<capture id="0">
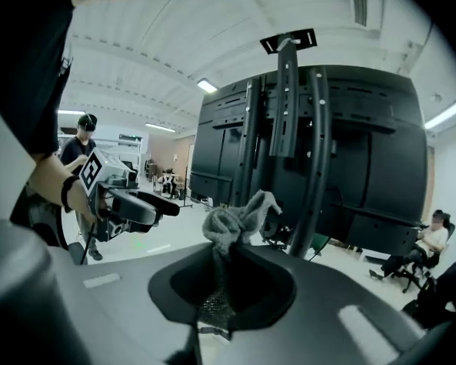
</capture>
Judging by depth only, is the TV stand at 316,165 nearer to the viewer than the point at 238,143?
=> Yes.
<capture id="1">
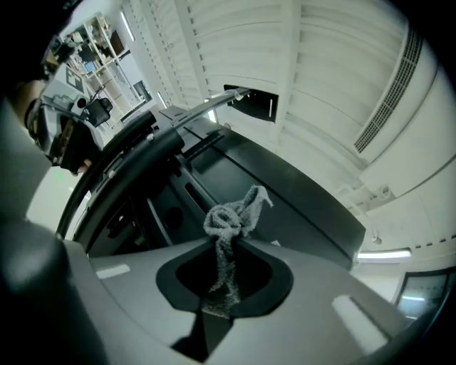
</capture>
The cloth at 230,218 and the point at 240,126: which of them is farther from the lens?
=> point at 240,126
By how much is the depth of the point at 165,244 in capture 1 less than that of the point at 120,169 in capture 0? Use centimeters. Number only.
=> 5.9
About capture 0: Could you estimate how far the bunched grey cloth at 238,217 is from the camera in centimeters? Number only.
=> 10.4
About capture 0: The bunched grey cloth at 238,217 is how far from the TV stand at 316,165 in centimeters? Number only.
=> 25.0
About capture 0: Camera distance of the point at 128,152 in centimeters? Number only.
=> 356.1
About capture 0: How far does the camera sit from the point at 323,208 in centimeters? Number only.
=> 29.9
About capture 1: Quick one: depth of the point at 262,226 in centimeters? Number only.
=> 19.6
